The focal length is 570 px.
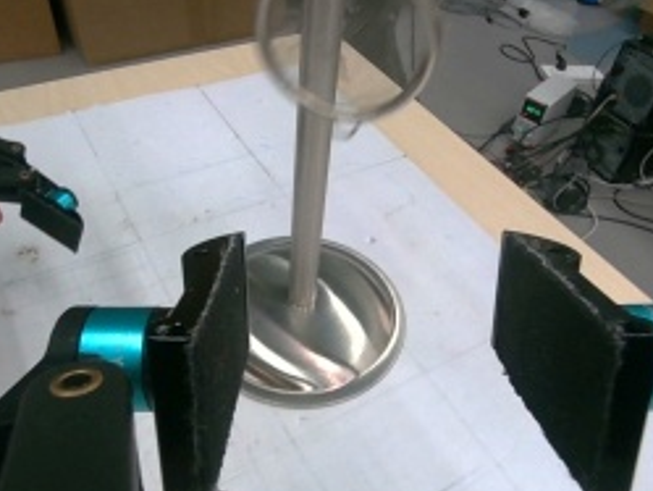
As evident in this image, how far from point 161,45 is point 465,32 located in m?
1.196

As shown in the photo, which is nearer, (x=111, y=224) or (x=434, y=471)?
(x=434, y=471)

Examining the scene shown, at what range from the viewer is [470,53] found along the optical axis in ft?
7.173

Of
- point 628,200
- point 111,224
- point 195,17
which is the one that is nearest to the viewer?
point 111,224

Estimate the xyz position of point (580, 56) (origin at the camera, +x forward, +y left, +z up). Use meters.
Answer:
(2.256, -0.994, 0.738)

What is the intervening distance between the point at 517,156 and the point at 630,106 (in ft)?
1.012

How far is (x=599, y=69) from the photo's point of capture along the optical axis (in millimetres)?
2167

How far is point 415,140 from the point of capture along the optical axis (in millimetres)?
591

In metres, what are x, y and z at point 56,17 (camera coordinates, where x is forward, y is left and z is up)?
(1.870, 0.895, 0.756)

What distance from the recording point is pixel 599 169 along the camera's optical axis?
1.673m

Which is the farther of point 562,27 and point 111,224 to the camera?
point 562,27

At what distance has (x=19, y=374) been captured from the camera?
1.147ft

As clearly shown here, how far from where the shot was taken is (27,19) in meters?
1.729

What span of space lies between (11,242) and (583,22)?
8.662ft

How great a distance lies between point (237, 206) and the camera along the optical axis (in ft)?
1.559

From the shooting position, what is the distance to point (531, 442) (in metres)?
0.351

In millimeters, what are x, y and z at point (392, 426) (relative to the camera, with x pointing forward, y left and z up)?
(350, -40, -112)

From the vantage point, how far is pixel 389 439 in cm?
34.3

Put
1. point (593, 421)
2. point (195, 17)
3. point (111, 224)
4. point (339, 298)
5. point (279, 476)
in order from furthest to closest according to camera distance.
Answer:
point (195, 17), point (111, 224), point (339, 298), point (279, 476), point (593, 421)

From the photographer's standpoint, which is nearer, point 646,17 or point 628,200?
point 628,200

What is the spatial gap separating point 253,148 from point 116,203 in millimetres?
136

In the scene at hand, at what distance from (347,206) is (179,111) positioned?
205mm

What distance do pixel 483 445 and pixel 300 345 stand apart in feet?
0.424
